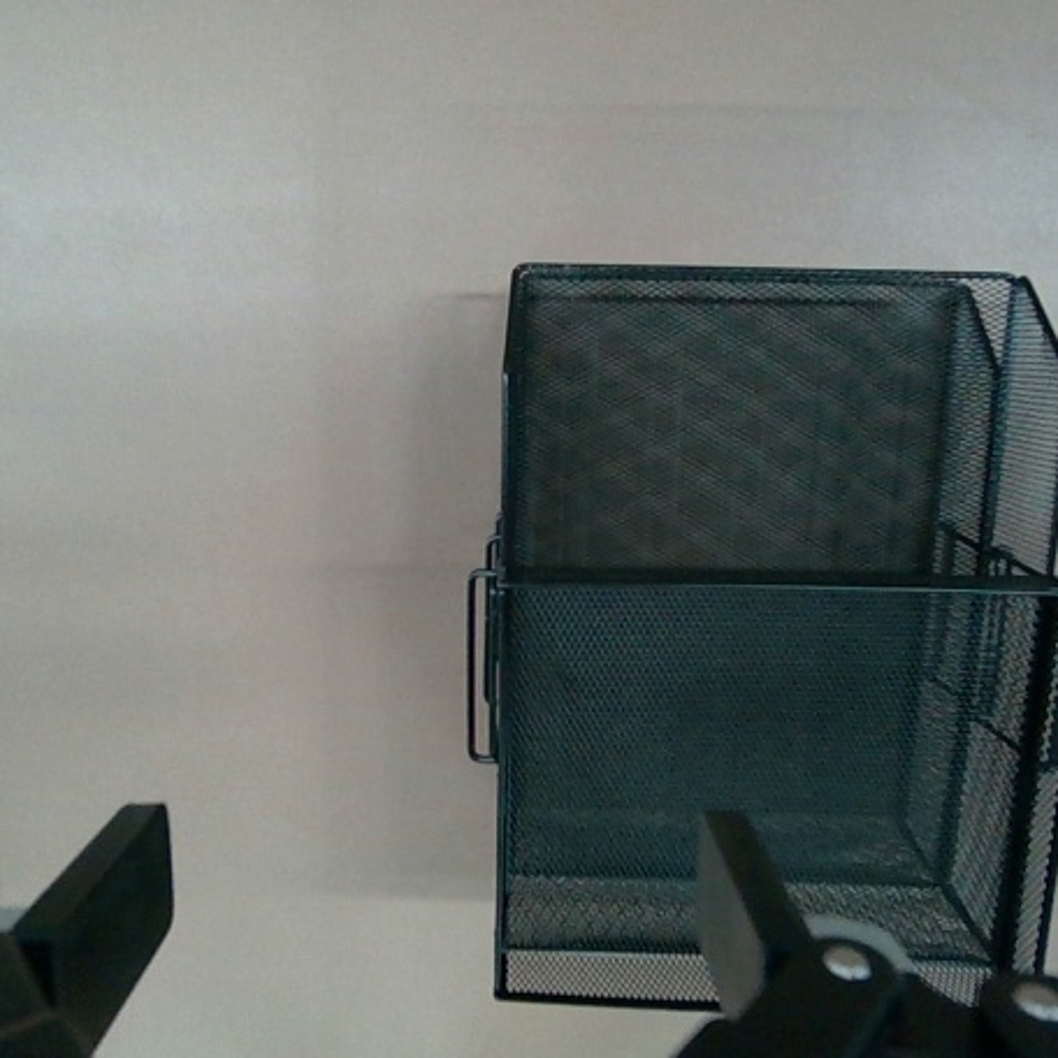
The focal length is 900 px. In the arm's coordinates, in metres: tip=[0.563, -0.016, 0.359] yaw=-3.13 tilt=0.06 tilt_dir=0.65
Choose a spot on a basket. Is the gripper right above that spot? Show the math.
Basket: pixel (720, 546)
Spot straight below the gripper: (496, 560)
Gap right in the image ≈ 0.125 m
Gap up in the image ≈ -0.019 m
Image right, in the arm's axes = (cos(yaw), sin(yaw)) = (cos(-3.13), sin(-3.13)) = (-1.000, -0.012)
Image up, in the arm's axes = (-sin(yaw), cos(yaw)) = (0.012, -1.000)
Move = gap right × image right + gap up × image up = 0.125 × (-1.000, -0.012) + (-0.019) × (0.012, -1.000) = (-0.125, 0.017) m
Goal = tip + move = (0.563, -0.016) + (-0.125, 0.017) = (0.438, 0.001) m
Distance to move = √((-0.125)² + 0.017²) = 0.126 m
Lined up (within 0.02 m)? 0.126 ≥ 0.02, so no
